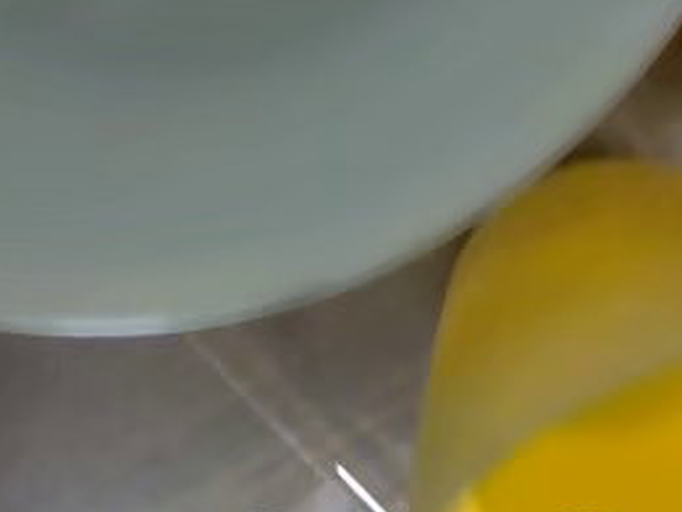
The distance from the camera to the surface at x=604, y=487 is 13.7 centimeters.
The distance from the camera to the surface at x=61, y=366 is 16.8 centimeters.
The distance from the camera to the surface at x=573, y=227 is 12.0 centimeters.
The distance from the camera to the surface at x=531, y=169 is 7.2 centimeters.
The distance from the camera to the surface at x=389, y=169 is 8.1 centimeters.
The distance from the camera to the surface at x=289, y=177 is 8.7 centimeters.
